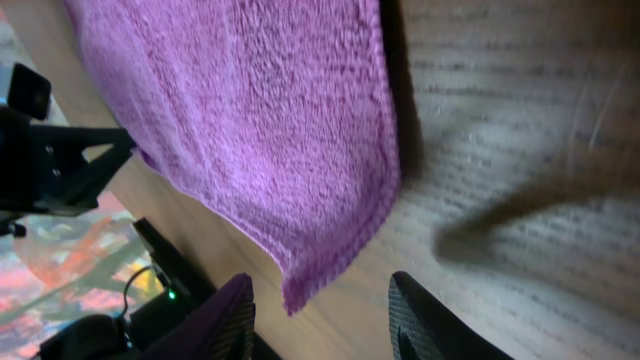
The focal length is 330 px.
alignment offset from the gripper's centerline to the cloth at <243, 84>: Left: 0.028 metres, up: 0.053 metres
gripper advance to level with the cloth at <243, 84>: 0.054 metres
